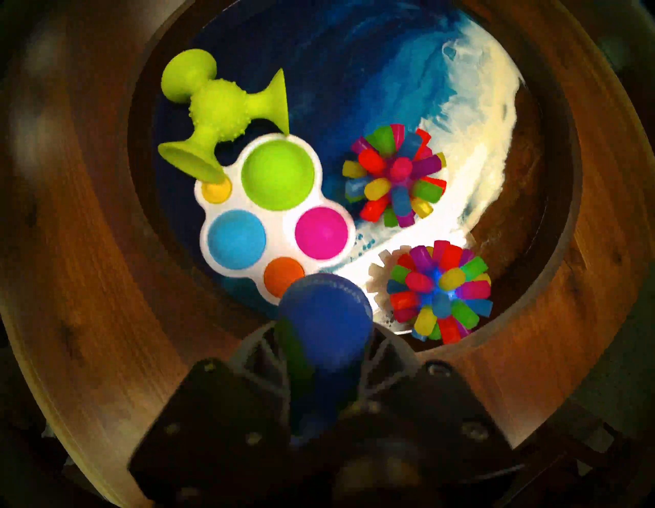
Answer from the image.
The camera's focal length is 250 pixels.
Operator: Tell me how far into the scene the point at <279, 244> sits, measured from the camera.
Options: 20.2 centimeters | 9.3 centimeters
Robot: 20.2 centimeters
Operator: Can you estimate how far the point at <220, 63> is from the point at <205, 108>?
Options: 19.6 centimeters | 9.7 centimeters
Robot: 9.7 centimeters
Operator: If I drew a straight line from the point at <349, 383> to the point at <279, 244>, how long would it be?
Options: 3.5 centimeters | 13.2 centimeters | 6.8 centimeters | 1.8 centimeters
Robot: 13.2 centimeters
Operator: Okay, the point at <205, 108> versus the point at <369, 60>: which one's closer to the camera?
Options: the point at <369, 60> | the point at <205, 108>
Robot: the point at <205, 108>
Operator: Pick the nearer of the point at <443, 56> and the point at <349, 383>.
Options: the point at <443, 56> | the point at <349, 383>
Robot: the point at <349, 383>
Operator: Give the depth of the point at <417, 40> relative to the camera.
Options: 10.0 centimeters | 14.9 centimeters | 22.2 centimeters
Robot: 22.2 centimeters
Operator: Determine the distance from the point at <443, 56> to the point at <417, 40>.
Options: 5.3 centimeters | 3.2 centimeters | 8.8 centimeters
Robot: 3.2 centimeters
